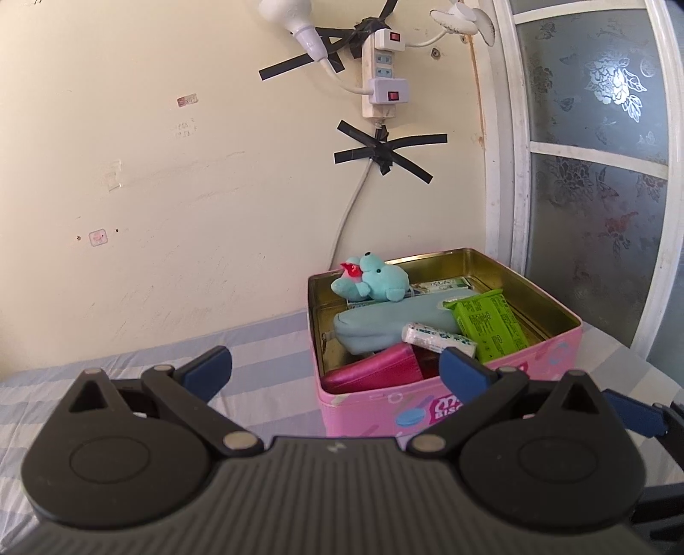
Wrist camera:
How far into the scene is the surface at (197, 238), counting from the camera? I'd estimate 475 mm.
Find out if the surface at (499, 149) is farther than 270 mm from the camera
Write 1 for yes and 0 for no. 1
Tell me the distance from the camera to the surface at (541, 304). Somewhere near 358 mm.
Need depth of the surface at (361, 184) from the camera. The camera is 532 mm from the surface at (361, 184).
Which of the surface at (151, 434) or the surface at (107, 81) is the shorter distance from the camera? the surface at (151, 434)
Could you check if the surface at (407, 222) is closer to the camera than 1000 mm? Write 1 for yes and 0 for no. 1
